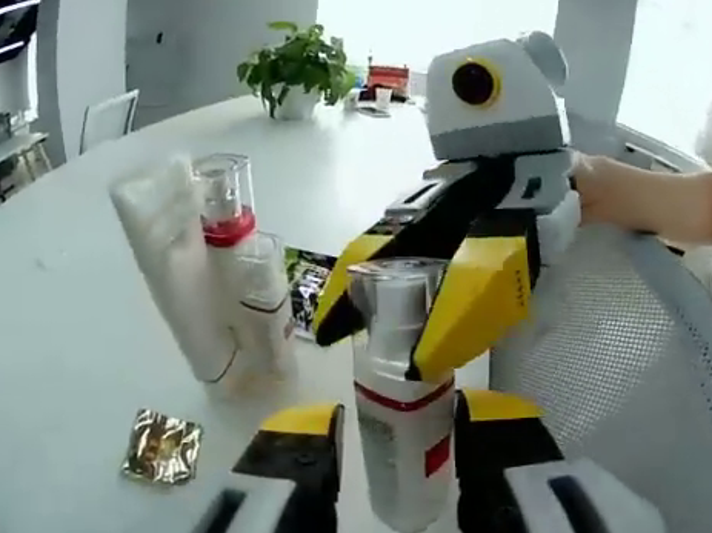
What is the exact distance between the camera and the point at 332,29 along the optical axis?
6.552 ft

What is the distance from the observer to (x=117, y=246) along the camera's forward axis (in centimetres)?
37.5

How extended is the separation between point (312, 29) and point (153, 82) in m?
2.707

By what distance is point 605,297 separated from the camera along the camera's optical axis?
7.93 inches

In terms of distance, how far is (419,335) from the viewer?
8.5 centimetres

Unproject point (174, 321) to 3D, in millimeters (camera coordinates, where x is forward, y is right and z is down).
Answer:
(166, -106, 33)

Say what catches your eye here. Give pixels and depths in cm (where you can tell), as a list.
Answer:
- smaller white bottle (260, 307): 20.3 cm
- white tube (174, 263): 15.2 cm
- white table (26, 337)

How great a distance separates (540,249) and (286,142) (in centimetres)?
76.8

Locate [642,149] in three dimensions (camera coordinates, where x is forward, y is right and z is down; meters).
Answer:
(1.514, 2.021, -0.803)

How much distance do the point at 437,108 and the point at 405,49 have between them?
236.5 cm

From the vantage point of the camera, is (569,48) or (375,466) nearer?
(375,466)

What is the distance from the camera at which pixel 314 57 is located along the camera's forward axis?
0.823m

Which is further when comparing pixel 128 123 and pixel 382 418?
pixel 128 123

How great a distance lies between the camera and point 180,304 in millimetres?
162

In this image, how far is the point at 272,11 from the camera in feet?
6.373

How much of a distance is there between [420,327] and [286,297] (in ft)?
0.473

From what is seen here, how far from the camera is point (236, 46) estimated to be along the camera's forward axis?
2.159 m

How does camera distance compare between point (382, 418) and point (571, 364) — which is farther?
point (571, 364)
